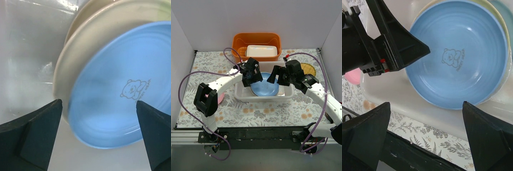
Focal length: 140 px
(1) Is the cream plate at pixel (81,39) positioned to the left or right of the gripper in this frame?
Solution: left
(2) How far is the blue plate at pixel (138,85) beyond where the jaws currently end, along the gripper axis, in m?
Solution: 0.05
(3) Should the hand be moved left or right to match up with the blue plate at pixel (138,85)?
Solution: right
(4) How far is the cream plate at pixel (81,39) in front of your fingers, counting only the gripper's forward direction, in m?
Solution: 0.04
